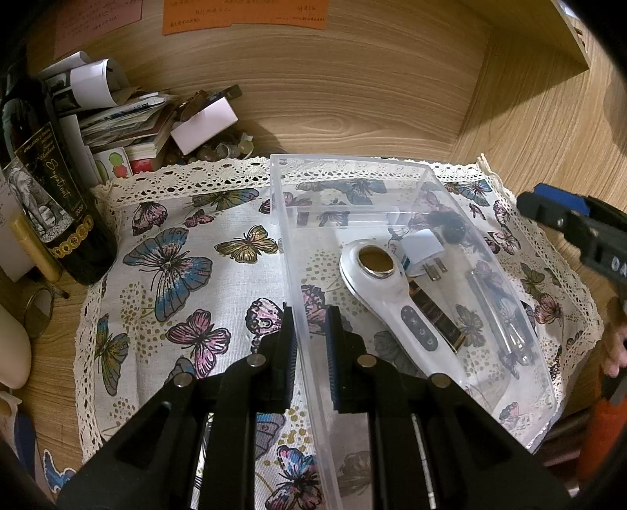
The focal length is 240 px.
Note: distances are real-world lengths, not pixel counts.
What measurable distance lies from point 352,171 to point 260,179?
10.7cm

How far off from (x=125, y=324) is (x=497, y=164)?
56.8cm

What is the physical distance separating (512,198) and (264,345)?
0.438 meters

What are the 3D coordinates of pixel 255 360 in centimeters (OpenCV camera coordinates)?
(-2.1, 3.8, 7.8)

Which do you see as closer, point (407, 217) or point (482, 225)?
point (407, 217)

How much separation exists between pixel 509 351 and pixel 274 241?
263 millimetres

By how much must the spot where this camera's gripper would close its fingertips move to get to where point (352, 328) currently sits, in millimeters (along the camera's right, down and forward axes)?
(30, 24, 49)

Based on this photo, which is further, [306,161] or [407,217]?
[407,217]

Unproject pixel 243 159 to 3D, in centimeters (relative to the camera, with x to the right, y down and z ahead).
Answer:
(-7.9, -10.4, 24.6)

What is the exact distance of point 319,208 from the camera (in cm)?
23.2

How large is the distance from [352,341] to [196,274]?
153 mm

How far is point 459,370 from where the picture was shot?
0.149 metres

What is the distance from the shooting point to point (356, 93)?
0.991 feet

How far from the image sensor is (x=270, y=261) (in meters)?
0.211

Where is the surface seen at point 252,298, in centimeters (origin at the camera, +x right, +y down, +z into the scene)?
(-4.8, 3.5, 18.3)

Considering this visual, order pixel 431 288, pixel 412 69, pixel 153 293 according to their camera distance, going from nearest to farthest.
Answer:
1. pixel 153 293
2. pixel 431 288
3. pixel 412 69

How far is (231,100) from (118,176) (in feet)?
0.580

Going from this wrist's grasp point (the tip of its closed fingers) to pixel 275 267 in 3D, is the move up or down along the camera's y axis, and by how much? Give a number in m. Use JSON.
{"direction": "up", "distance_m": 0.022}

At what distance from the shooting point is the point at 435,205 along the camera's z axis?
8.51 inches

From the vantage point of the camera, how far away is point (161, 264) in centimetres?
18.7

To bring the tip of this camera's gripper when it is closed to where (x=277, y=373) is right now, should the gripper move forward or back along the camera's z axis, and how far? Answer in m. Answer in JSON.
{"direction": "back", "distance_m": 0.056}

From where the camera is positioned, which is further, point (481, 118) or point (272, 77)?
point (481, 118)

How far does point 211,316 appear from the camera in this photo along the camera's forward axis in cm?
16.9

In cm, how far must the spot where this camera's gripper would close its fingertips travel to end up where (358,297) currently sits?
5.3

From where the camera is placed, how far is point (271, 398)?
6.6 centimetres

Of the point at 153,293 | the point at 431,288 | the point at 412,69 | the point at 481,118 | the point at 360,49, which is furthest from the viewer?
the point at 481,118

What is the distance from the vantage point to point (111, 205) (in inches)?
7.47
